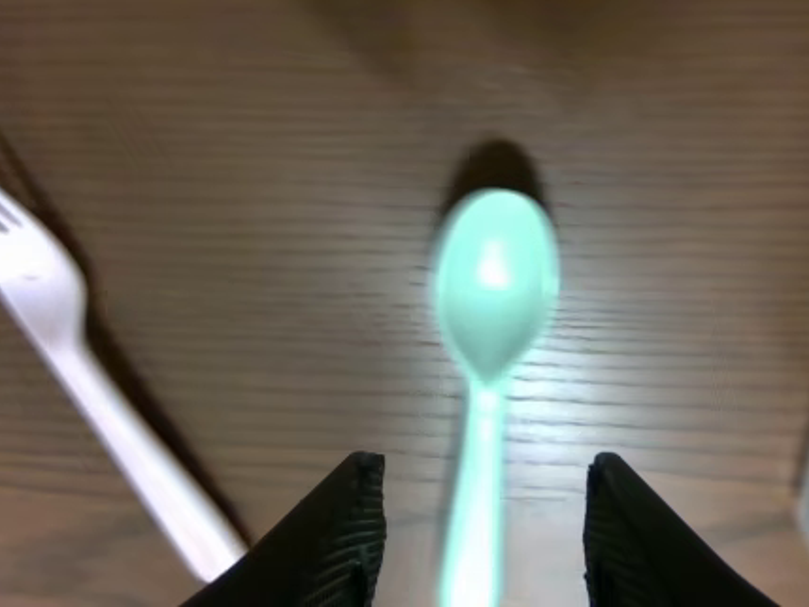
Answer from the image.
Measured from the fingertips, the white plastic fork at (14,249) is 14 cm away.
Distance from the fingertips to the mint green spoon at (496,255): 7 cm.
